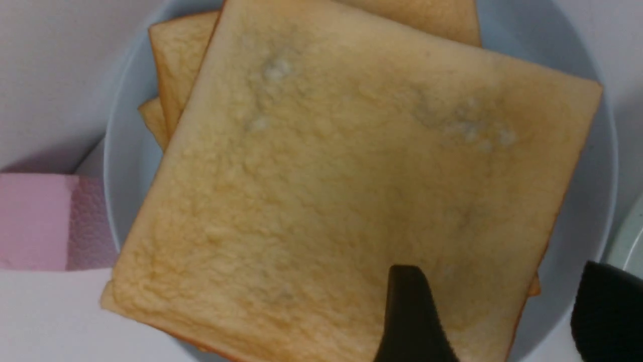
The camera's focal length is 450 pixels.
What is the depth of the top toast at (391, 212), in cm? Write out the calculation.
Physical size ≈ 11.7 cm
Endpoints: (175, 133), (537, 265)
Size in pixels = sqrt((537 - 175)^2 + (265 - 133)^2) = 385 px
Distance from the camera = focal length * physical size / size in pixels = 450 * 11.7 / 385 = 13.7 cm
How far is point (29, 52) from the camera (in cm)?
15.8
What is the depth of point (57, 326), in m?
0.21
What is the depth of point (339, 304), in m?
0.14
